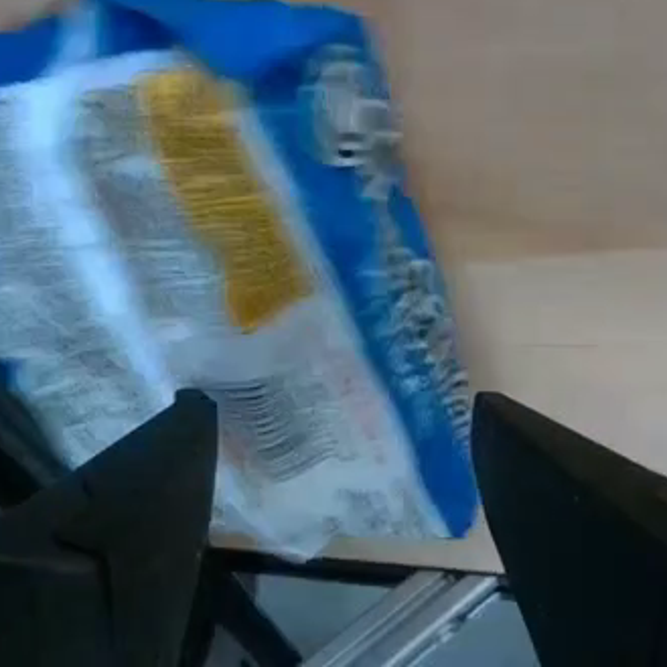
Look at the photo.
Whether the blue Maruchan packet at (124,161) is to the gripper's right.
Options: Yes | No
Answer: No
